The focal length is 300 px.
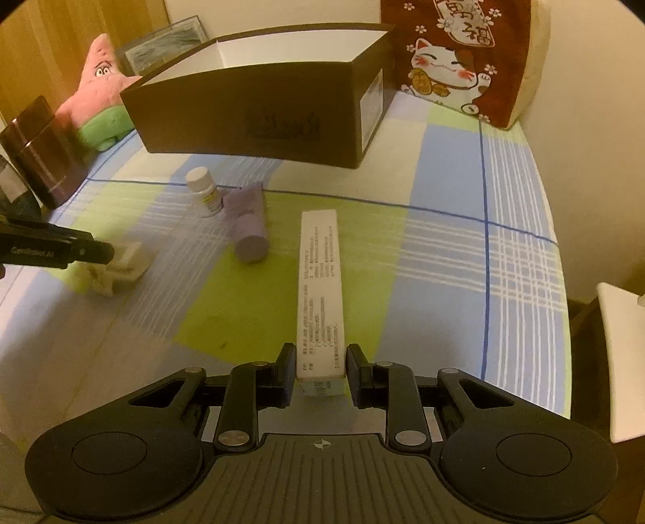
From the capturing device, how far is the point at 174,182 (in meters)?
0.334

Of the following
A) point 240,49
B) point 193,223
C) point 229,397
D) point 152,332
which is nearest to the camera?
point 229,397

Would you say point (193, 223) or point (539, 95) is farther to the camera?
point (539, 95)

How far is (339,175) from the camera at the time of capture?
0.300 m

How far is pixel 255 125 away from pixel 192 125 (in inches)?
3.81

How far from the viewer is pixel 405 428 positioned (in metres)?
0.061

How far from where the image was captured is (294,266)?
24.1 centimetres

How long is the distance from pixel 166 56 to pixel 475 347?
0.795 meters

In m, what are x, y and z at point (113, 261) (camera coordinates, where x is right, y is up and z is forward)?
(-0.194, 0.016, 0.232)

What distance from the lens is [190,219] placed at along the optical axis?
290 millimetres

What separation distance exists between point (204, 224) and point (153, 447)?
0.264 meters

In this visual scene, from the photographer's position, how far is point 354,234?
25.3cm

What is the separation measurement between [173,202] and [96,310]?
0.492 feet

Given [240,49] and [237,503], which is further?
[240,49]

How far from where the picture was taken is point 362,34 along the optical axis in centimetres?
34.7

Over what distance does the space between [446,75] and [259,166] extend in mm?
297

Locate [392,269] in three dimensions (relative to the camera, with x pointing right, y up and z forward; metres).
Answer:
(0.055, 0.008, 0.230)

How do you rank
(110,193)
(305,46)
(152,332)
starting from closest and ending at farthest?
1. (152,332)
2. (110,193)
3. (305,46)

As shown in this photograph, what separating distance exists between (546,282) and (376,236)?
158 millimetres

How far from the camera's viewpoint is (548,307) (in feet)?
0.638

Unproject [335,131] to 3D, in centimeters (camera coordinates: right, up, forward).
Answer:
(1.3, 14.4, 26.9)

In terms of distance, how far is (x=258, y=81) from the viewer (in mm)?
241

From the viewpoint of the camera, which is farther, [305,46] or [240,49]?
[240,49]
